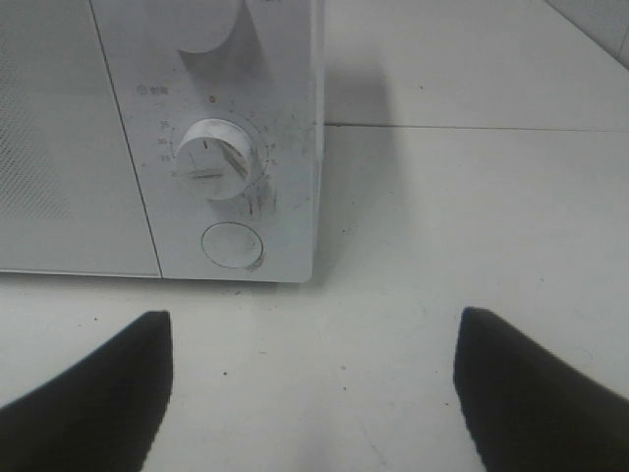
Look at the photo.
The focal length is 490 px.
Query: what depth is the surface at (106, 52) at
(in cm)
Result: 22.2 centimetres
Query: What's the depth of the surface at (313, 142) in this frame in cm?
Result: 24.8 centimetres
Query: At what distance from the camera does the surface at (578, 111) appear in cm?
Result: 54.3 centimetres
Query: Distance of the surface at (162, 136) from the lens in cm?
Result: 24.6 centimetres
Query: Looking at this photo, would you say the surface at (277, 95) is nearer to the camera than the surface at (609, 54)? Answer yes or no.
Result: Yes
Query: Along the viewing direction, how far away is the surface at (444, 439) in cm?
Result: 24.4 centimetres
Query: Length of the straight line joining the surface at (313, 142) and the surface at (106, 52) in cm?
Result: 10.2 centimetres
